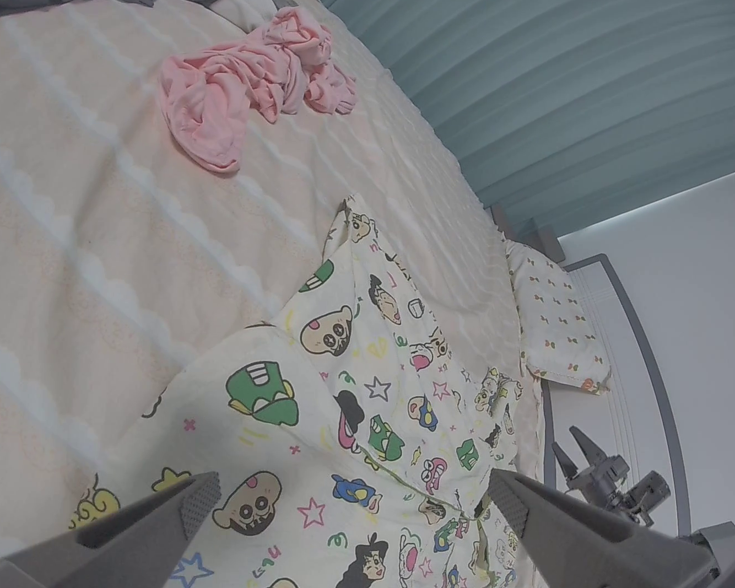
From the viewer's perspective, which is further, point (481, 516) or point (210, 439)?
point (481, 516)

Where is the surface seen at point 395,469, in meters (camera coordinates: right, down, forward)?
(0.028, 0.165, 0.238)

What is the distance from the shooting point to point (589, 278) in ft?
3.87

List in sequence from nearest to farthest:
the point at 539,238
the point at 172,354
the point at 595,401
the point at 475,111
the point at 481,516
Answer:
the point at 172,354 < the point at 481,516 < the point at 595,401 < the point at 475,111 < the point at 539,238

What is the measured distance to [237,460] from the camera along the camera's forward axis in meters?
0.15

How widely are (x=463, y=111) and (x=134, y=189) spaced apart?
1.46m

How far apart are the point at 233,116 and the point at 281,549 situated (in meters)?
0.37

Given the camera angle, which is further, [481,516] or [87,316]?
[481,516]

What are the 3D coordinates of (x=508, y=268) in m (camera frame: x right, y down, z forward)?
(0.570, -0.115, 1.106)

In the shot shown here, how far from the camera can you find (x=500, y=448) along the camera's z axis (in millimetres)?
441

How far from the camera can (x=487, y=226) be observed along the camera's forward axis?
1.09 metres

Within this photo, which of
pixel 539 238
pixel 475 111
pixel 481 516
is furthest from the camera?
pixel 539 238

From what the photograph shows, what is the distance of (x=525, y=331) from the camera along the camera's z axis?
88.5 cm

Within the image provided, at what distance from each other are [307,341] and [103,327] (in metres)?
0.14

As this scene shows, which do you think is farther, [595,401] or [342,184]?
[595,401]

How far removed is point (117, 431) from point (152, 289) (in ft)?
0.29

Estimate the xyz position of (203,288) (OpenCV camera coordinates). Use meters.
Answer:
(-0.114, -0.006, 0.182)

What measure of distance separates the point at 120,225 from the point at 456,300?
0.50m

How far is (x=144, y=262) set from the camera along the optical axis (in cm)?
15.5

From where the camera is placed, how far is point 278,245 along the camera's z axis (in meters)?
0.24

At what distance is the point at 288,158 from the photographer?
30.3cm

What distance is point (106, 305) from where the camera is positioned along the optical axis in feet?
0.42

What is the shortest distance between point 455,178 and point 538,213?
0.89 metres
